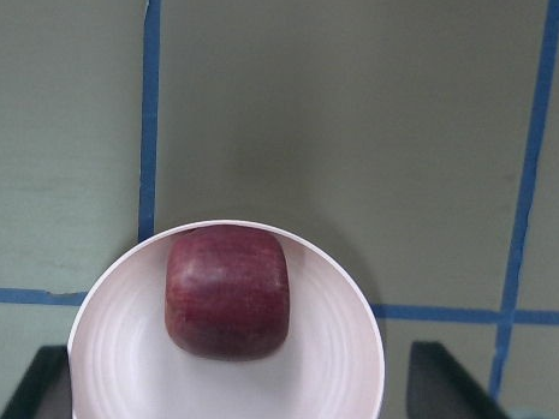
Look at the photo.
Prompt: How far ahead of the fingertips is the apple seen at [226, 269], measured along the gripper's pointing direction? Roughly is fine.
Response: Around 0.13 meters.

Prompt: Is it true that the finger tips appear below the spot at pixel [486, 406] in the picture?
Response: No.

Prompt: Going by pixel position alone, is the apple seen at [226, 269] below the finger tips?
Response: No.

